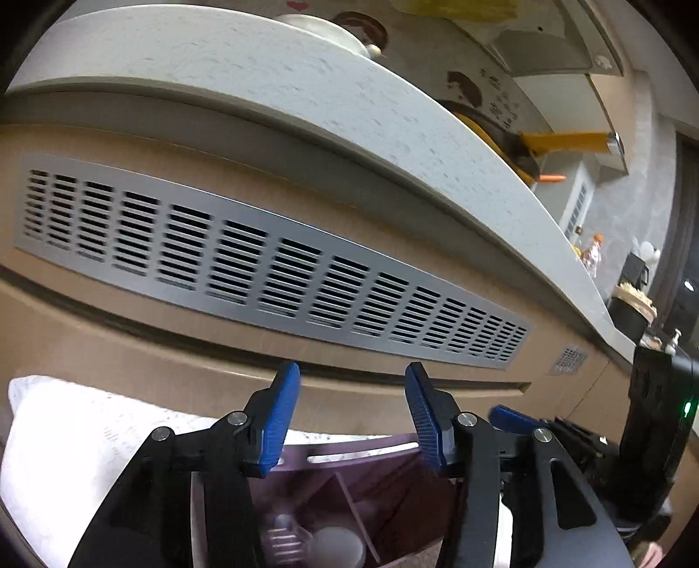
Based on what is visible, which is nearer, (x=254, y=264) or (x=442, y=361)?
(x=254, y=264)

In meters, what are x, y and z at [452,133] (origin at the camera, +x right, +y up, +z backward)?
(0.063, 0.101, -0.137)

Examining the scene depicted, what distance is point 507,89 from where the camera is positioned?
662mm

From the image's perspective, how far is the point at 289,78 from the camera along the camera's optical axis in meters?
0.100

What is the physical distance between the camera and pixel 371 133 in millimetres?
126

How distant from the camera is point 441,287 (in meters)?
0.222

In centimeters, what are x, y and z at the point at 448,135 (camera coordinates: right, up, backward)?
(6.0, 9.9, -13.7)

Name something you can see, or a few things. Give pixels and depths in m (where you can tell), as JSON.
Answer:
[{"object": "pale countertop", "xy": [306, 87], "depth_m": 0.105}, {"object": "grey vent grille", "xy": [262, 270], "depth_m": 0.169}, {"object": "white plastic spoon", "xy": [337, 546]}, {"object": "purple utensil holder", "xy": [393, 494], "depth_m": 0.190}]

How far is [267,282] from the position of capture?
174 mm

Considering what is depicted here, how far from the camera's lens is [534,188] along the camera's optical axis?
89.2 cm

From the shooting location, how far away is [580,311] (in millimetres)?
312

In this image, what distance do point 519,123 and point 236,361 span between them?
1185mm

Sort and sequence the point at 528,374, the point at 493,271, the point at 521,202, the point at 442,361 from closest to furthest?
the point at 521,202 → the point at 493,271 → the point at 442,361 → the point at 528,374

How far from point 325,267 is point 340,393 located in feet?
0.440

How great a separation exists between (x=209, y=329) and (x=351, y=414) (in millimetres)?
176

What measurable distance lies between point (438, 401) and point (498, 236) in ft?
0.510

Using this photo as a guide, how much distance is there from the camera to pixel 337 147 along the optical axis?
5.36 inches

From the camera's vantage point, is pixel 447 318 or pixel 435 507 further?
pixel 447 318
